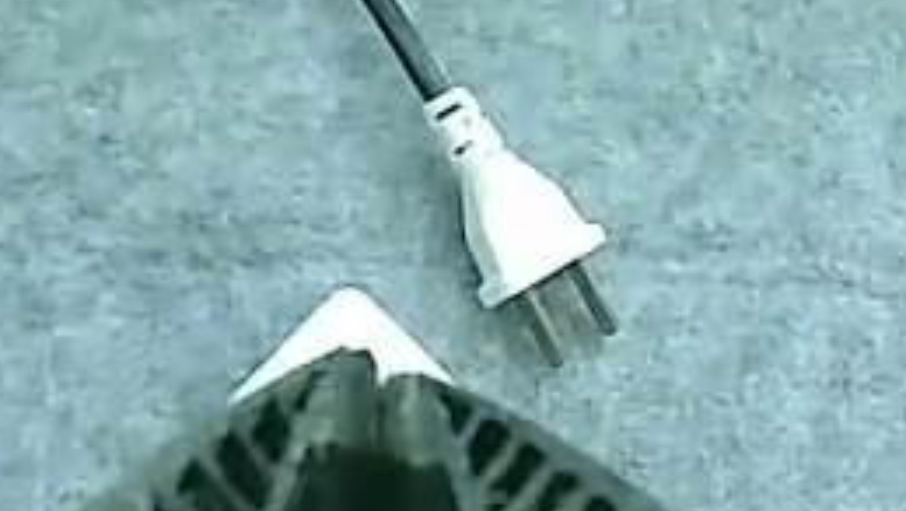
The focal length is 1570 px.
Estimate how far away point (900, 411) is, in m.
0.307
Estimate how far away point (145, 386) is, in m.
0.262
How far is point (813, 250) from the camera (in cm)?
31.7
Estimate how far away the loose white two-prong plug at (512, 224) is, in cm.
29.4
